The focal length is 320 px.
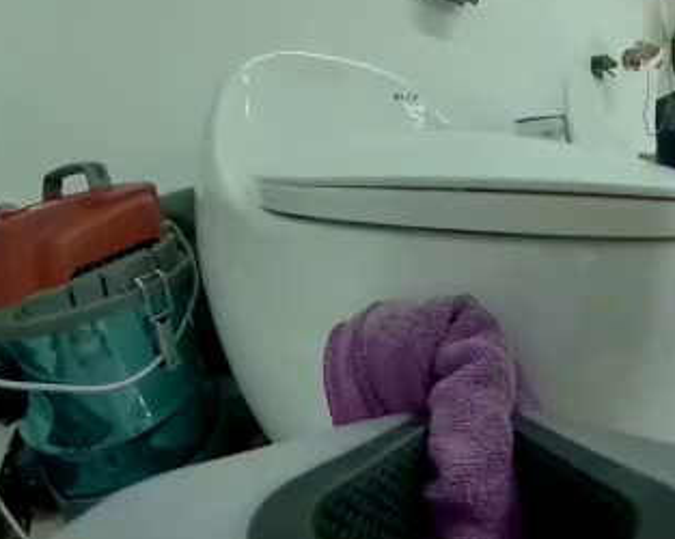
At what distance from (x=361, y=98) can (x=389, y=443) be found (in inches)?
20.49

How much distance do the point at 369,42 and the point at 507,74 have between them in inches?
23.12

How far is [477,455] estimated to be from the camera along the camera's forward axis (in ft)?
0.258

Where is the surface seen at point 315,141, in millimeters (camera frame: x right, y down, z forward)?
(-36, -173, 445)

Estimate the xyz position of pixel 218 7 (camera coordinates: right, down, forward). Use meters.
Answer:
(-0.312, -0.564, 0.648)

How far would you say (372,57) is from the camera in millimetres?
805

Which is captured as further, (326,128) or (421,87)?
(421,87)

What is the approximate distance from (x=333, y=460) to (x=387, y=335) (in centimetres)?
4.9

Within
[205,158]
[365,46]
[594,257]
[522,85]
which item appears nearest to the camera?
[594,257]

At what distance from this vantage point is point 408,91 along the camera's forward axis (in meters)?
0.533

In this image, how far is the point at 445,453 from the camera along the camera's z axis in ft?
0.277

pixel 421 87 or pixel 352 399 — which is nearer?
pixel 352 399

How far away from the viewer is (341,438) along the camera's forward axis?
9.1cm

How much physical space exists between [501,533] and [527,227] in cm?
10.3

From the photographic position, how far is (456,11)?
33.36 inches

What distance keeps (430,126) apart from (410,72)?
1.495ft

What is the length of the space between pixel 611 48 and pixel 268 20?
1956mm

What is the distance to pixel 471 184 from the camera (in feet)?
0.375

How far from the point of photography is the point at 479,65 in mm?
931

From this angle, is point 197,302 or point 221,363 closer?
point 197,302

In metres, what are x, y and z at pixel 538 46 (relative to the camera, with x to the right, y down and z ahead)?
(0.755, -0.959, 1.007)

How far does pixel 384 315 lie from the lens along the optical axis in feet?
0.395

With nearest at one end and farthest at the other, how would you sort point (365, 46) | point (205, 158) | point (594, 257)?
point (594, 257), point (205, 158), point (365, 46)
